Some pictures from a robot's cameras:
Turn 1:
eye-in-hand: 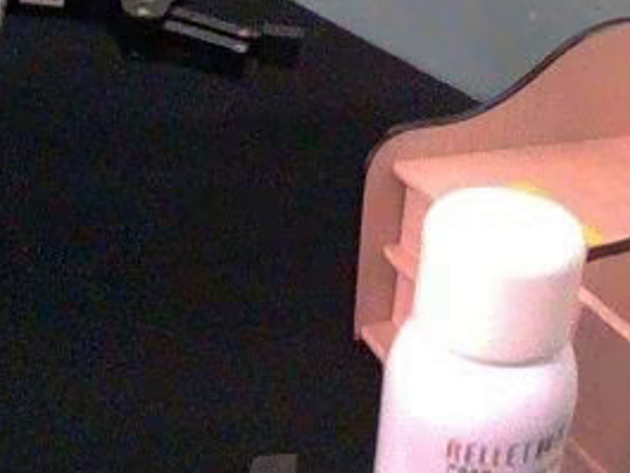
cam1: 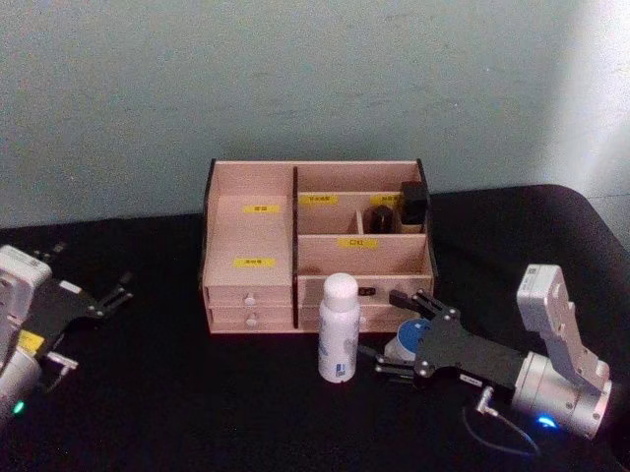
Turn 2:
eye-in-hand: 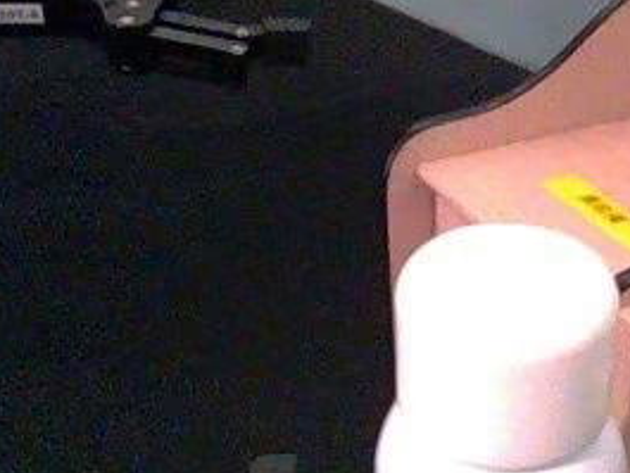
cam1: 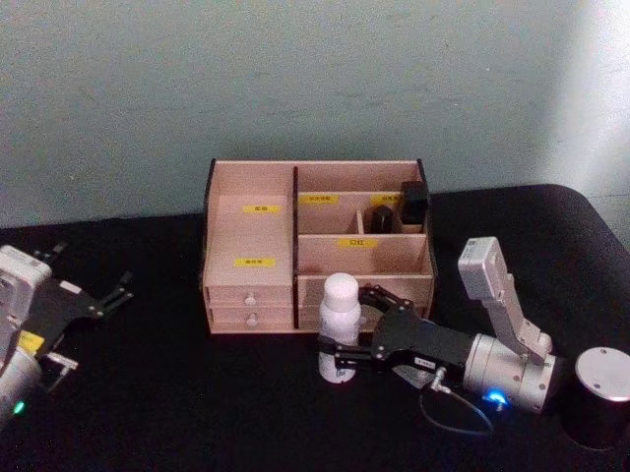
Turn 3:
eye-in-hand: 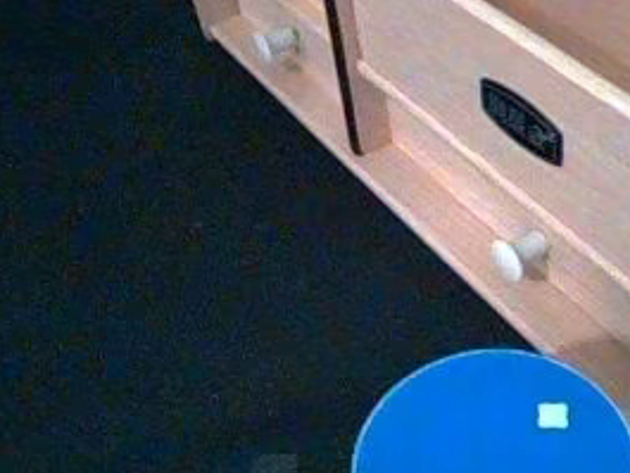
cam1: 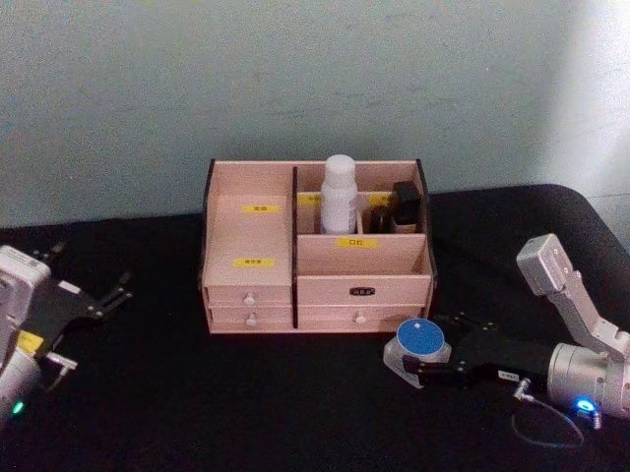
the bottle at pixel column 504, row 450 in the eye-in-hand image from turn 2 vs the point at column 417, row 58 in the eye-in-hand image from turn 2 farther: The point at column 417, row 58 in the eye-in-hand image from turn 2
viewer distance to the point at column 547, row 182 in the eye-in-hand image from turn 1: 365 mm
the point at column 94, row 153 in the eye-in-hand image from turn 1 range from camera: 561 mm
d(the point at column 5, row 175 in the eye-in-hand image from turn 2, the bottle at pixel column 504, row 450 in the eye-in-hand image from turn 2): 438 mm
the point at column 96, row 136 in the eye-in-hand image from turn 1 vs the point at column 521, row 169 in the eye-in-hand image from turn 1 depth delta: 210 mm
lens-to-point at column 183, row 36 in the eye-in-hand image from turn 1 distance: 400 mm
